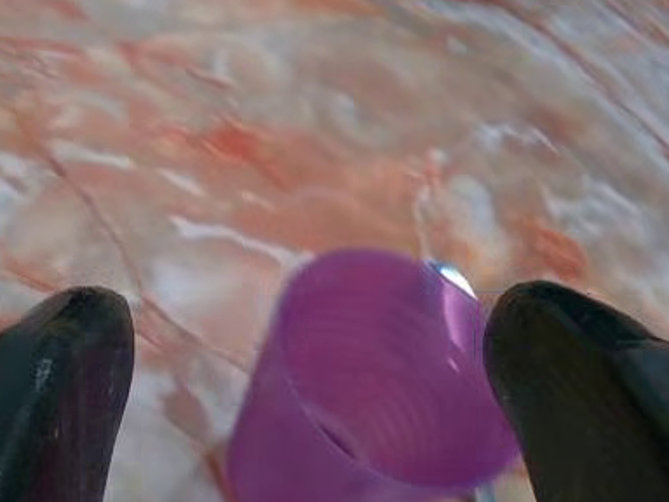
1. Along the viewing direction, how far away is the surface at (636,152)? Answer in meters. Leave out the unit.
0.528
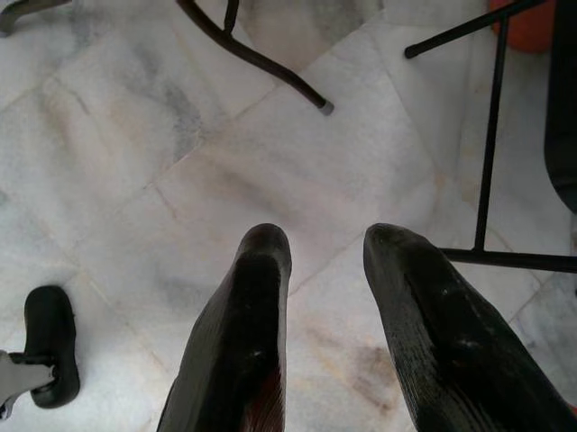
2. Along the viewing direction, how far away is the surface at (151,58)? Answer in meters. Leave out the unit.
0.694
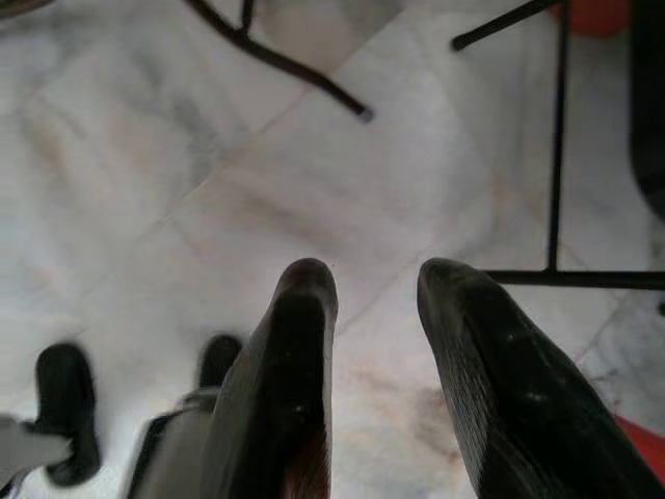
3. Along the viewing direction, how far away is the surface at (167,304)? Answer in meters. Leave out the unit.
0.639
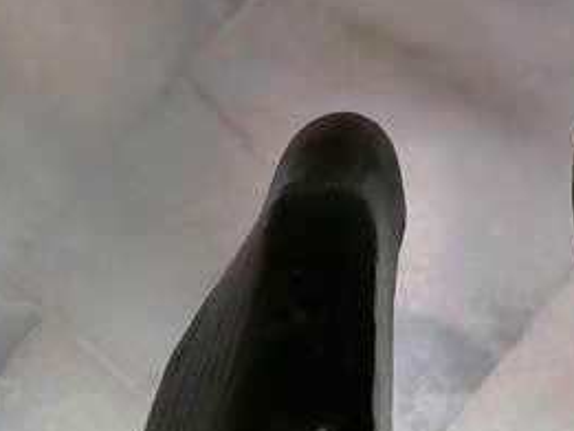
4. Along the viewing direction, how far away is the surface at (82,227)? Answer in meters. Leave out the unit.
0.678
